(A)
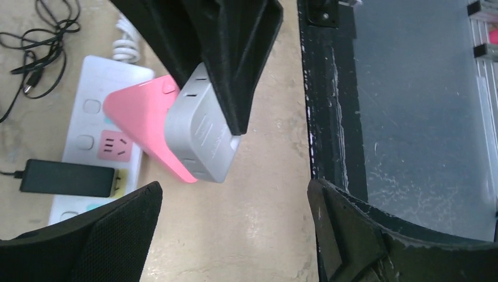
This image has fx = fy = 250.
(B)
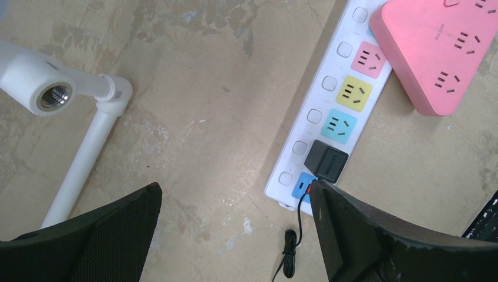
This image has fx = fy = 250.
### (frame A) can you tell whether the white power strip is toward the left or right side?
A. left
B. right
A

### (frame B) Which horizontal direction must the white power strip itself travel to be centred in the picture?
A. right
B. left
B

